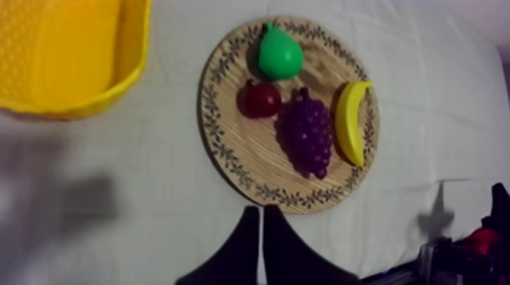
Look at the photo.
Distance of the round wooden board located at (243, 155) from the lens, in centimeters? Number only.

41.2

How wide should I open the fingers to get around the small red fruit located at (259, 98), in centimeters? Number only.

5.0

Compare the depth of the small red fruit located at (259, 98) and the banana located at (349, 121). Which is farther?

banana

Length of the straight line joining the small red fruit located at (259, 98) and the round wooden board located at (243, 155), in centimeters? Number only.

8.3

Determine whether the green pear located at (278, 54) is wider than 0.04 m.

Yes

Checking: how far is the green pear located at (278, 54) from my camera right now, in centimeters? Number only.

39.4

